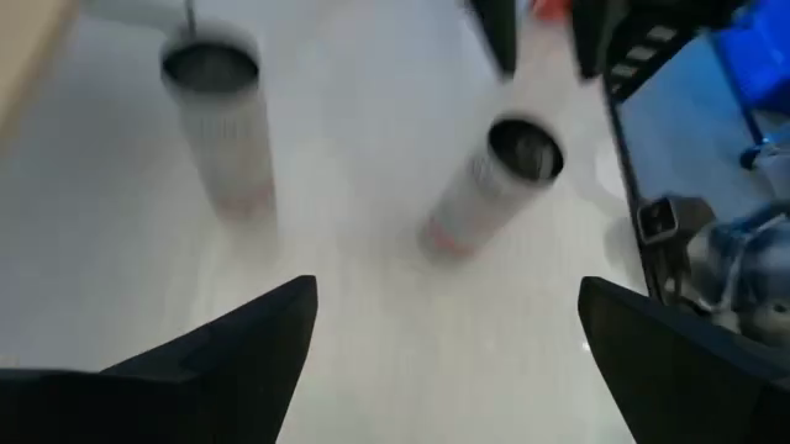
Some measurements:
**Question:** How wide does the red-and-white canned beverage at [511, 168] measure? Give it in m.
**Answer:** The true width of the red-and-white canned beverage at [511, 168] is 0.049 m.

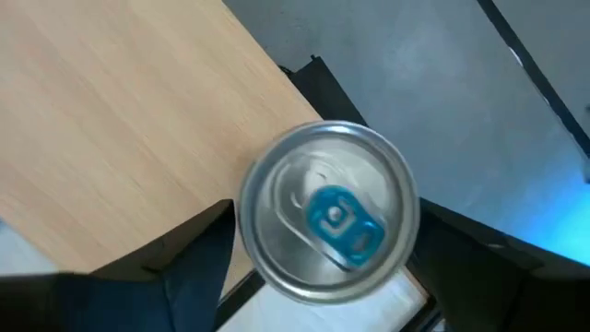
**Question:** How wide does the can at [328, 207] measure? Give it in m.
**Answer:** The true width of the can at [328, 207] is 0.059 m.

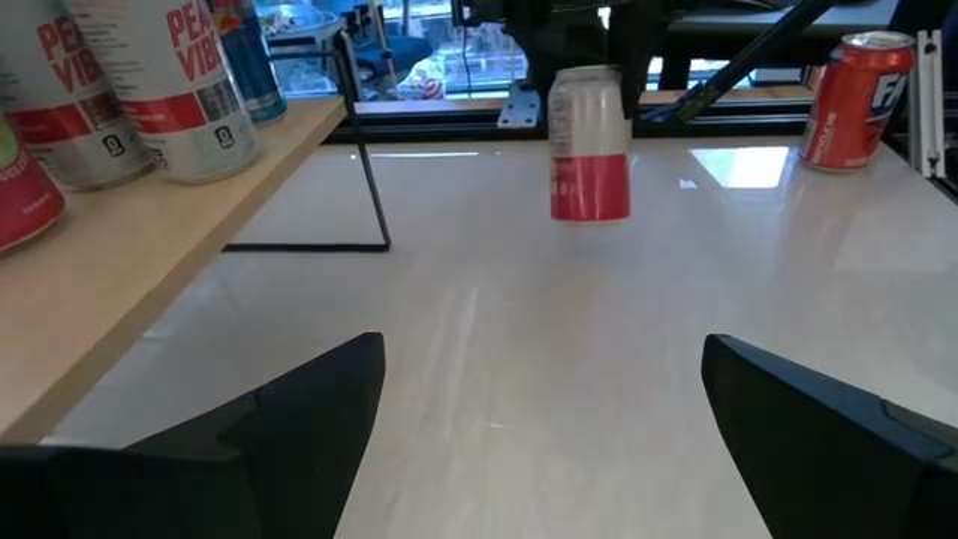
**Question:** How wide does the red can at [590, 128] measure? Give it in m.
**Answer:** The true width of the red can at [590, 128] is 0.057 m.

